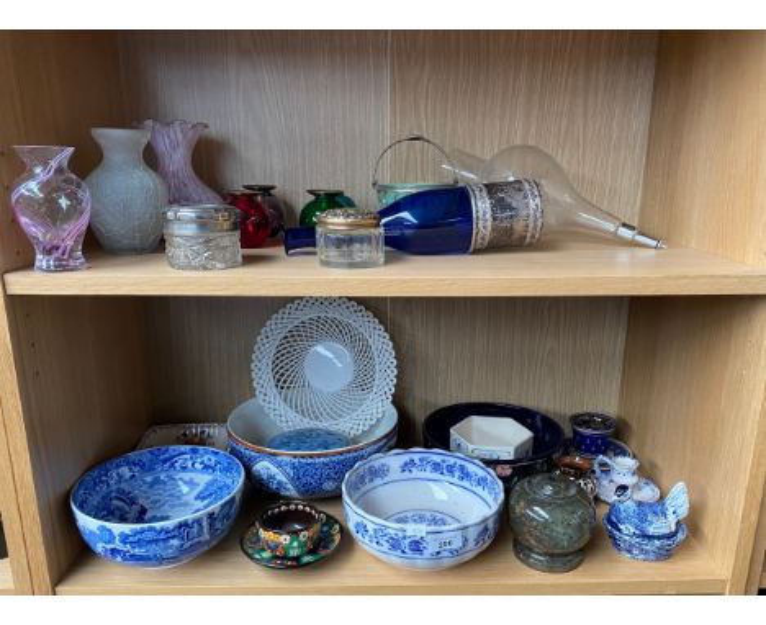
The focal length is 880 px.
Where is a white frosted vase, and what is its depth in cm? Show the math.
Location: (125, 193)
Opposite edges: (118, 128), (133, 252)
Size in the image = √((133 - 118)² + (252 - 128)²) = 125 px
Real size ≈ 14.3 cm
Distance = focal length · real size / size in the image = 880 · 14.3 / 125 = 100.7 cm
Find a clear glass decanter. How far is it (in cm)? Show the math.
Location: (550, 192)
Opposite edges: (455, 149), (663, 247)
Size in the image = √((663 - 455)² + (247 - 149)²) = 230 px
Real size ≈ 28.9 cm
Distance = focal length · real size / size in the image = 880 · 28.9 / 230 = 110.6 cm
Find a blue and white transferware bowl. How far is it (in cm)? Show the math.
Location: (157, 504)
Opposite edges: (76, 521), (243, 486)
Size in the image = √((243 - 76)² + (521 - 486)²) = 171 px
Real size ≈ 21.0 cm
Distance = focal length · real size / size in the image = 880 · 21.0 / 171 = 108.1 cm
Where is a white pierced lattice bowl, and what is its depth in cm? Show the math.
Location: (324, 365)
Opposite edges: (256, 349), (395, 383)
Size in the image = √((395 - 256)² + (383 - 349)²) = 143 px
Real size ≈ 20.2 cm
Distance = focal length · real size / size in the image = 880 · 20.2 / 143 = 124.3 cm
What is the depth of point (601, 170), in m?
1.18
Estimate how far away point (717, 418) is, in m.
1.00
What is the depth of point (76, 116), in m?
1.04
